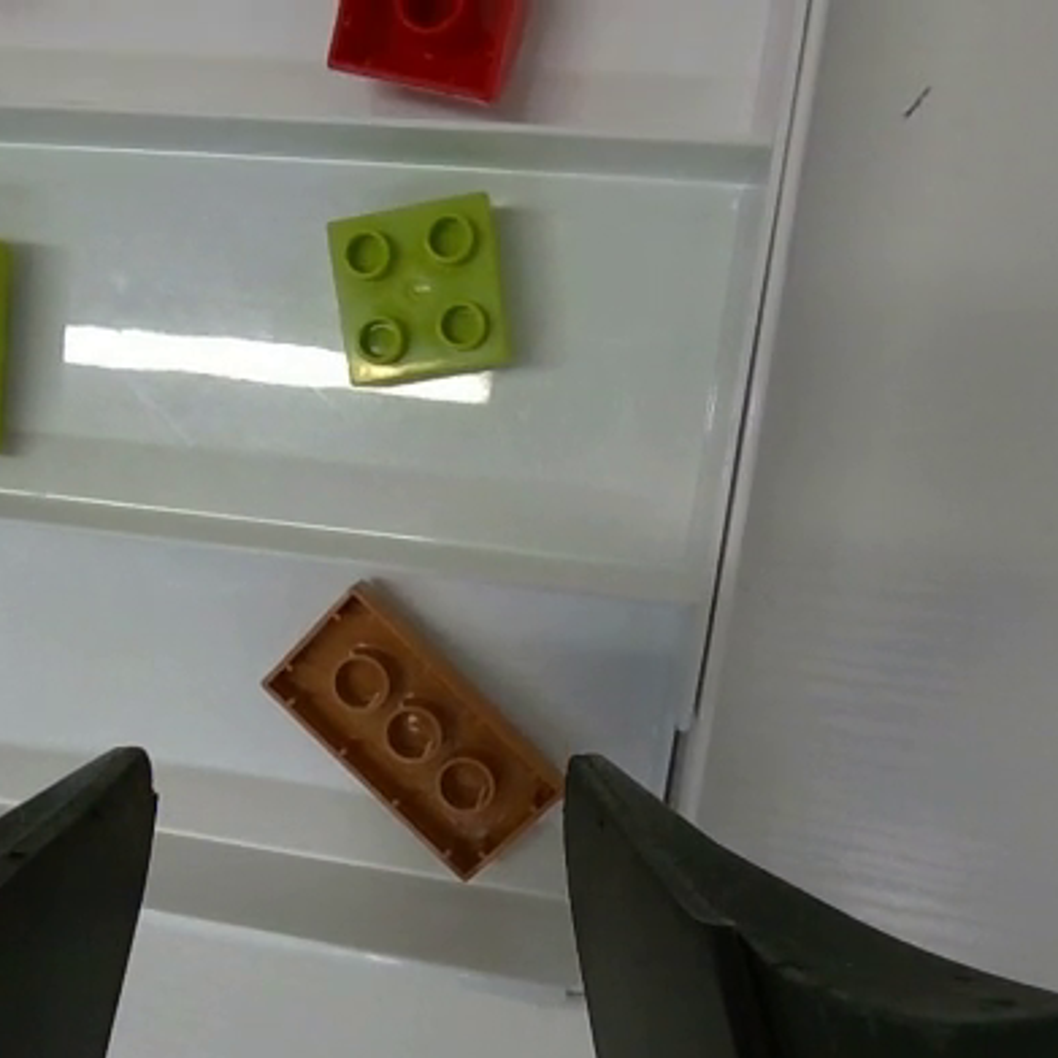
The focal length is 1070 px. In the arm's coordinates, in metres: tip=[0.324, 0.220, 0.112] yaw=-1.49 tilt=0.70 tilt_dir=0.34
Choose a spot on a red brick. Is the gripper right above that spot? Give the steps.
Red brick: at (431, 41)
Going straight down, the gripper lands at: (460, 647)
Error right in the image ≈ -0.003 m
Error up in the image ≈ 0.119 m
Image right, in the arm's axes = (cos(yaw), sin(yaw)) = (cos(-1.49), sin(-1.49)) = (0.081, -0.997)
Image up, in the arm's axes = (-sin(yaw), cos(yaw)) = (0.997, 0.081)
Move = error right * image right + error up * image up = -0.003 * (0.081, -0.997) + 0.119 * (0.997, 0.081) = (0.118, 0.013) m
Target = tip + move = (0.324, 0.220) + (0.118, 0.013) = (0.442, 0.233) m
Length of the move = sqrt(0.118^2 + 0.013^2) = 0.119 m
Lined up (within 0.02 m)? 0.119 >= 0.02, so no
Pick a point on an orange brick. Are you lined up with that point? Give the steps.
Orange brick: at (412, 731)
Going straight down, the gripper lands at: (460, 647)
Error right in the image ≈ -0.009 m
Error up in the image ≈ -0.017 m
Image right, in the arm's axes = (cos(yaw), sin(yaw)) = (cos(-1.49), sin(-1.49)) = (0.081, -0.997)
Image up, in the arm's axes = (-sin(yaw), cos(yaw)) = (0.997, 0.081)
Move = error right * image right + error up * image up = -0.009 * (0.081, -0.997) + (-0.017) * (0.997, 0.081) = (-0.018, 0.008) m
Target = tip + move = (0.324, 0.220) + (-0.018, 0.008) = (0.306, 0.228) m
Length of the move = sqrt((-0.018)^2 + 0.008^2) = 0.01970 m
Lined up (within 0.02 m)? 0.01970 < 0.02, so yes
